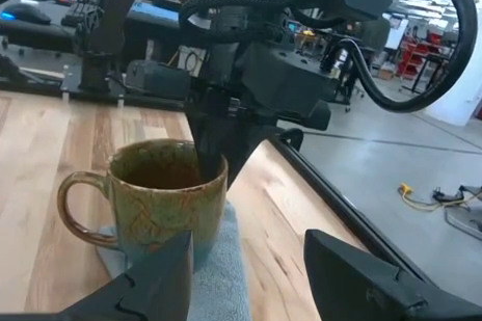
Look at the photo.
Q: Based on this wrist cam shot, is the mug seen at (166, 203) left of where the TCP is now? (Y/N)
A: Y
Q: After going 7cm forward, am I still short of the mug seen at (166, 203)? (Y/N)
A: Y
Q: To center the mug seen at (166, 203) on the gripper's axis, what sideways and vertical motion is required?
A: left: 4.7cm / down: 4.4cm
